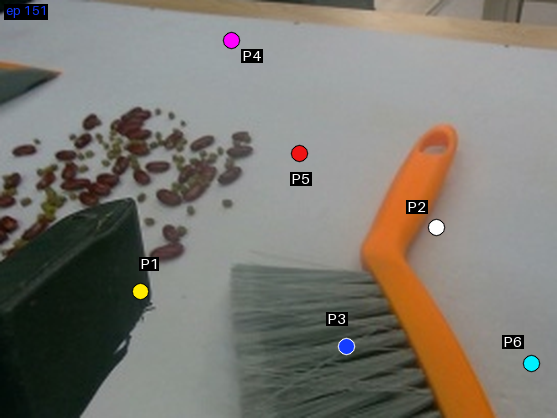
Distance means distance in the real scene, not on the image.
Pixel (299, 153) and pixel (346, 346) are fourteen centimetres apart.
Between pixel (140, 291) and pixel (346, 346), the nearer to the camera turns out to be pixel (140, 291).
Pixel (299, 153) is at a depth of twenty-eight centimetres.
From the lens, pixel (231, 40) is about forty-four centimetres away.
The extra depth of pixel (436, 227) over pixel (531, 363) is six centimetres.
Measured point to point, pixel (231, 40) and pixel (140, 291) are forty centimetres apart.
